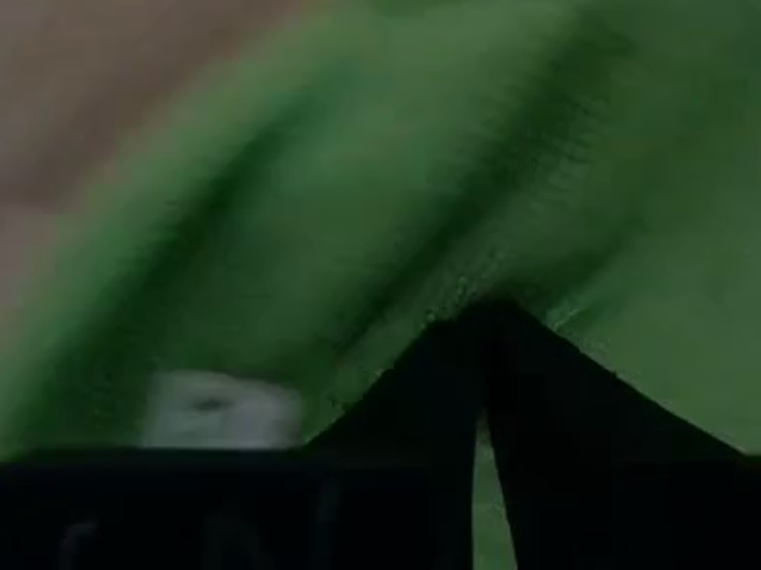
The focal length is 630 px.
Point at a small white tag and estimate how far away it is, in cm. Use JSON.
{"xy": [217, 412], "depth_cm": 10.9}
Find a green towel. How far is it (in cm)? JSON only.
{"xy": [632, 116], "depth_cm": 11.0}
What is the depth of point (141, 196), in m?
0.100
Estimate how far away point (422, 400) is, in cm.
6.9
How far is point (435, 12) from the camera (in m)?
0.105
